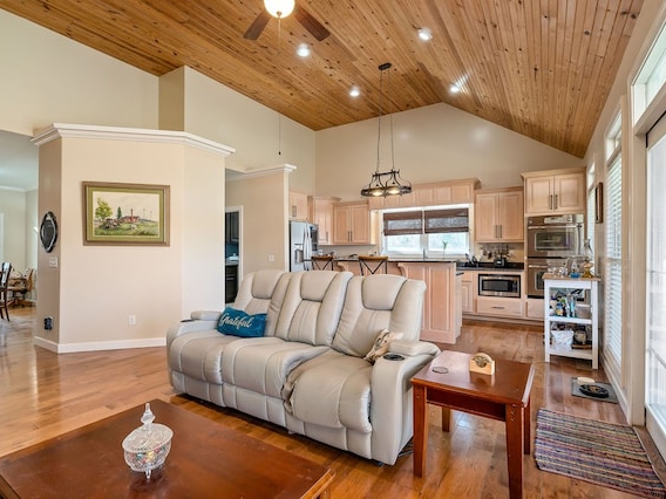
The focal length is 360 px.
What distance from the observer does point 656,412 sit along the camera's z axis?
2402mm

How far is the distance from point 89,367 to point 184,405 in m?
1.70

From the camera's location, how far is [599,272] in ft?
14.1

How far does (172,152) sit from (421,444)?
14.6ft

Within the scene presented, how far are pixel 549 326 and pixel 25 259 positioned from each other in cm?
1085

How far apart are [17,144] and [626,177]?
7.02m

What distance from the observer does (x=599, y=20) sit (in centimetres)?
265

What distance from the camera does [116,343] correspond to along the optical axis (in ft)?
14.8

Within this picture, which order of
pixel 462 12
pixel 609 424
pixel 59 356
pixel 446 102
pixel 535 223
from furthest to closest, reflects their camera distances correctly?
pixel 446 102 → pixel 535 223 → pixel 59 356 → pixel 462 12 → pixel 609 424

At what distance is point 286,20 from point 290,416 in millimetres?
4342

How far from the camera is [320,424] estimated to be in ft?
6.99

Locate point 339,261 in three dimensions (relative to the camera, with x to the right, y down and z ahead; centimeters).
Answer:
(10, 20, 596)

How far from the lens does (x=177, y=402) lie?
2.94 m

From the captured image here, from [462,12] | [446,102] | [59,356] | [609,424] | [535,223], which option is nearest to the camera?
[609,424]

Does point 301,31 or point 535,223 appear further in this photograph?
point 535,223

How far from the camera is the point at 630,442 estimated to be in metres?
2.37

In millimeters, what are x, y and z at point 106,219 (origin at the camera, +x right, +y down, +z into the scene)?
(-2854, -376, 4486)

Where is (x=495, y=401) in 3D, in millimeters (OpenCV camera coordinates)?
(769, 721, 1756)

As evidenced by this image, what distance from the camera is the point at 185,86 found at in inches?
218

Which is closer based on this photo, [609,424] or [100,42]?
[609,424]

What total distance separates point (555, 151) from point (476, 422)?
212 inches

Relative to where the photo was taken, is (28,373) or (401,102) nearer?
(28,373)

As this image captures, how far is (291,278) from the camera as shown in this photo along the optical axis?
3.26m
